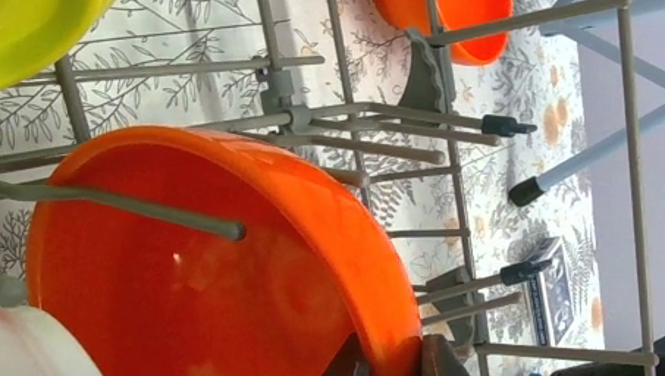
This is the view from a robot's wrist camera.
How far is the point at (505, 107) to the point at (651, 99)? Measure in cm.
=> 27.0 cm
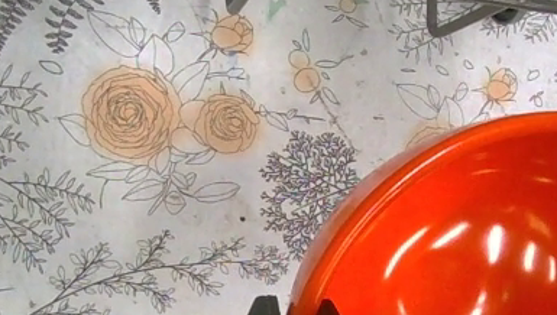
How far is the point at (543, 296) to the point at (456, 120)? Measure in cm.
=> 15.9 cm
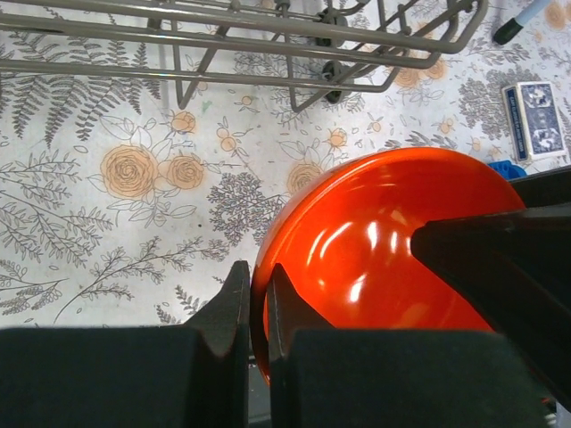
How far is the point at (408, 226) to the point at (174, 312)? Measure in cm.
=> 18.5 cm
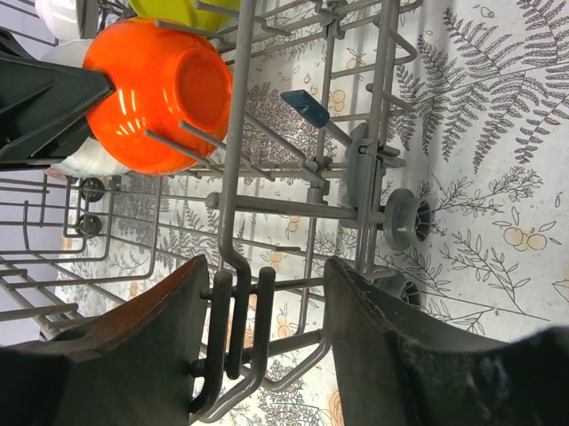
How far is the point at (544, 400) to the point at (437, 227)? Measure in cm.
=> 20.4 cm
